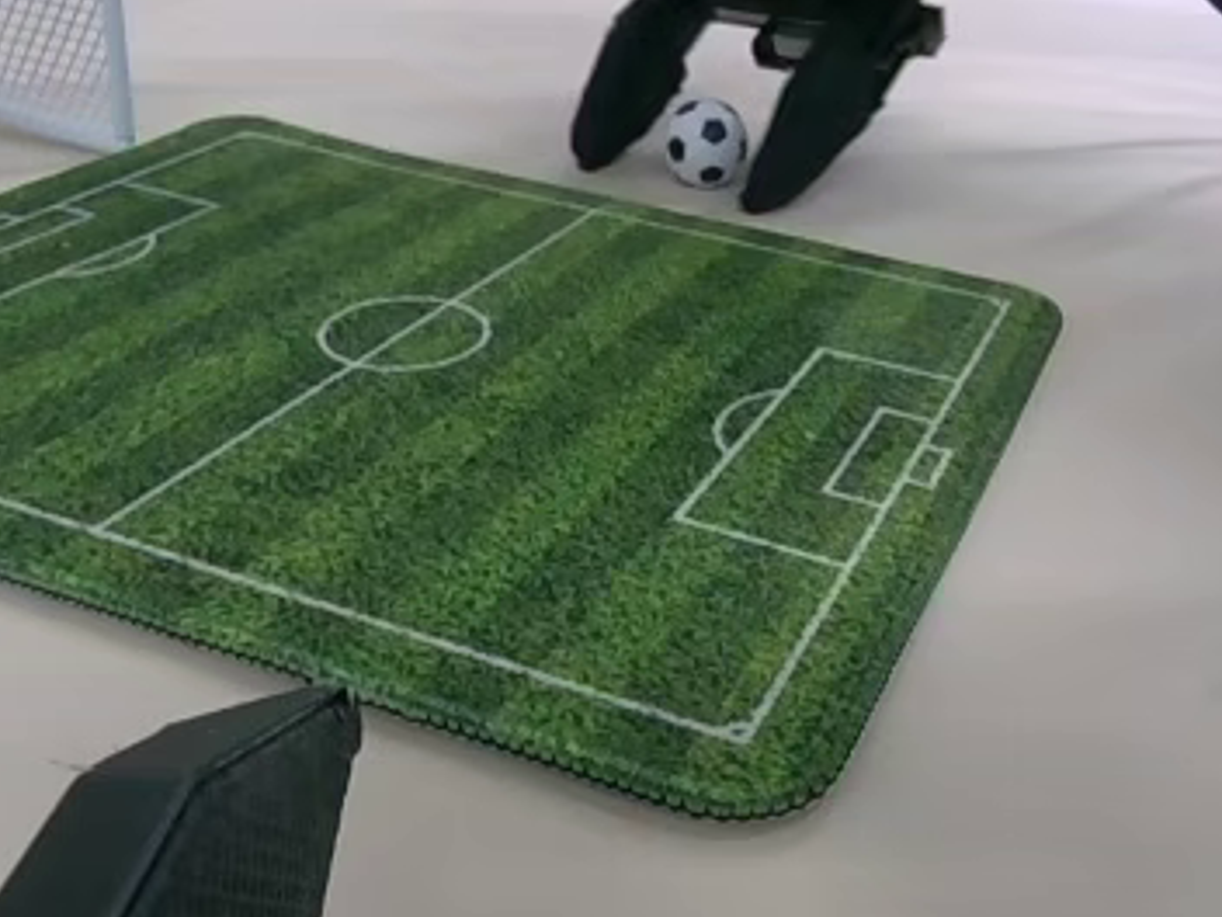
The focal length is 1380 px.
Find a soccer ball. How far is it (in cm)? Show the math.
Pixel: (709, 147)
Opposite edges: (708, 102), (708, 189)
Span in the image = 189 - 102 = 87 px
Real span ≈ 2.3 cm
Depth = focal length × real span / span in the image = 1380 × 2.3 / 87 = 36.5 cm
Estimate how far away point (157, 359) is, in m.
0.259
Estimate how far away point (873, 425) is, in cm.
26.4
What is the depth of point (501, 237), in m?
0.328
